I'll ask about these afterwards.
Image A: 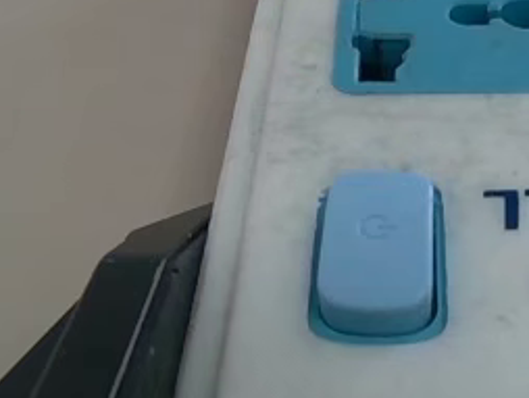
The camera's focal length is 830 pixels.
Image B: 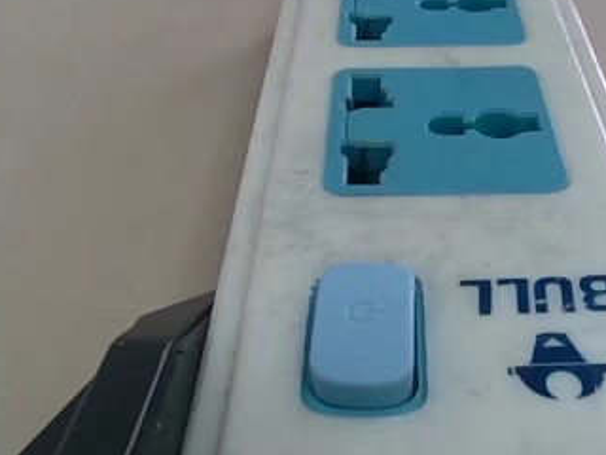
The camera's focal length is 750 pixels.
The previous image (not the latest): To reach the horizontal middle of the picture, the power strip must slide left.
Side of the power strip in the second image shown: right.
